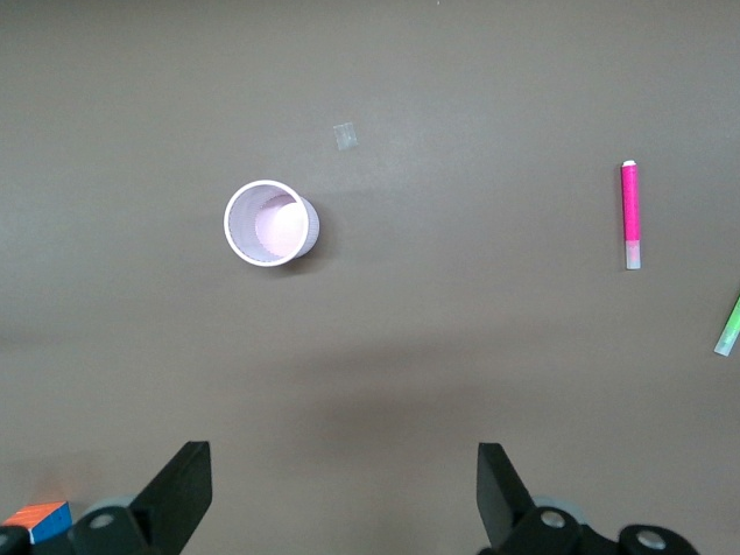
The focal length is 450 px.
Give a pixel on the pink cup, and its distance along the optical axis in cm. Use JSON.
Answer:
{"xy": [269, 223], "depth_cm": 56.8}

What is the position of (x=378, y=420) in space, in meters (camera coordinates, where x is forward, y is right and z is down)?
(0.589, 0.011, 0.187)

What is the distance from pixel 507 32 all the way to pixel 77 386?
2.337 feet

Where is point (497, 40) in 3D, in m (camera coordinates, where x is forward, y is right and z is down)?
(0.537, 0.152, -0.283)

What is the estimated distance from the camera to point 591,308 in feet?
1.844

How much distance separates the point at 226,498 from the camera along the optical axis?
23.98 inches

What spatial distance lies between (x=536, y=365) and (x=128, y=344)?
0.533 meters

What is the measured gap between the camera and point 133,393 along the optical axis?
0.601m

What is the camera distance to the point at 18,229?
58.7 centimetres

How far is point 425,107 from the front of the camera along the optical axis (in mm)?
549

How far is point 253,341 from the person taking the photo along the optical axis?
58.7 centimetres

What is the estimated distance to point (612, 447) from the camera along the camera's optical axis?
1.895ft

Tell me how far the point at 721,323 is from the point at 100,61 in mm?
840

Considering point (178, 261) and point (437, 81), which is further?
point (178, 261)

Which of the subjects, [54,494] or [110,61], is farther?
[54,494]

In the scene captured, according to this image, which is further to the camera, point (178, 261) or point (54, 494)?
point (54, 494)

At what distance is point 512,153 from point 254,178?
0.319 meters

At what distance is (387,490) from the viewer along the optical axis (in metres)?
0.597
